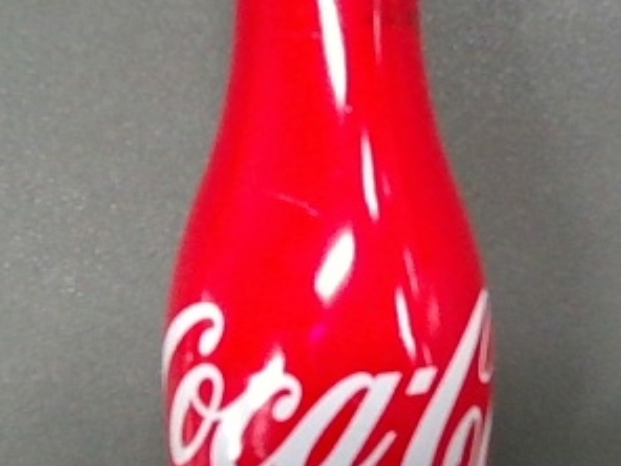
greater camera distance (the spot at pixel <494, 307>, the spot at pixel <433, 318>): spot at pixel <494, 307>
the spot at pixel <317, 364> distance to camera (metres): 0.099
the spot at pixel <164, 238> vs the spot at pixel <439, 263> farther: spot at pixel <164, 238>
depth to the spot at pixel <370, 152> (metres): 0.104
